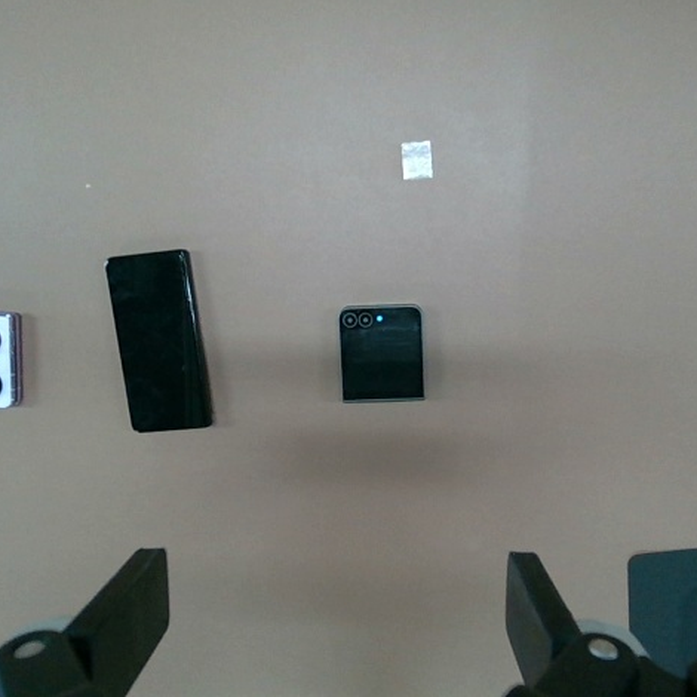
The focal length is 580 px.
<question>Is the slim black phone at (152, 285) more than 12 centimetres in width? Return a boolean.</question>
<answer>False</answer>
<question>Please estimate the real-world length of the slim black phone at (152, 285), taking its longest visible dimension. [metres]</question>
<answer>Roughly 0.155 metres at its longest.</answer>
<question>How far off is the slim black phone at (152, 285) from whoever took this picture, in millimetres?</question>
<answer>493 millimetres, roughly.</answer>
